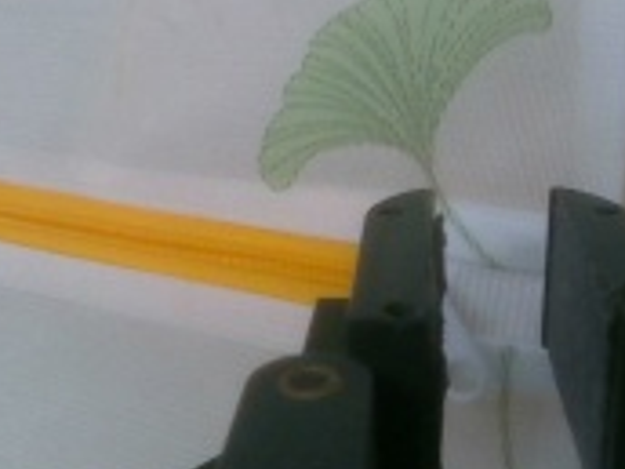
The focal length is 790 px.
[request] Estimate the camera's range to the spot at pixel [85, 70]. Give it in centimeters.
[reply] about 17.4 centimeters
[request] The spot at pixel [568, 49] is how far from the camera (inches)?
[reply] about 5.2 inches
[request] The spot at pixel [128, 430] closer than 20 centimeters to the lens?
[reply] yes
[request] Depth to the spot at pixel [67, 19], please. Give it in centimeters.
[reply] about 17.7 centimeters
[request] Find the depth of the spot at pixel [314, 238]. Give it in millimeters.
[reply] about 143 millimeters
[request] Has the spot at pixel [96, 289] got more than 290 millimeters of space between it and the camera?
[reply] no
